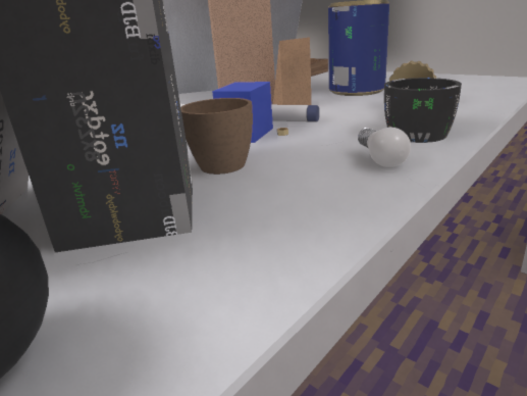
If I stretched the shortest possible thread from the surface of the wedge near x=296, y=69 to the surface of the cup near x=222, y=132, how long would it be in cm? around 14.1 cm
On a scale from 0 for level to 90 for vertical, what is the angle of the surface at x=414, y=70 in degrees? around 90°
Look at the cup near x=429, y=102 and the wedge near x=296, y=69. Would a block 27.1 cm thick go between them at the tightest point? no
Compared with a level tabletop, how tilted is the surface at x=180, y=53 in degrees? around 52°
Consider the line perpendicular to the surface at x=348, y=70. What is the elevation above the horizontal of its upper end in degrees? around 0°
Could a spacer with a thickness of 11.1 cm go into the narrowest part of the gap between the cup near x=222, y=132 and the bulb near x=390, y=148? no
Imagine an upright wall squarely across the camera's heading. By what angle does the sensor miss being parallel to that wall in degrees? around 26°
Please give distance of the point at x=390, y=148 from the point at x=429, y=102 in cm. around 6.9 cm
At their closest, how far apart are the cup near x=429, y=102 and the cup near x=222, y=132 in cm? around 11.3 cm
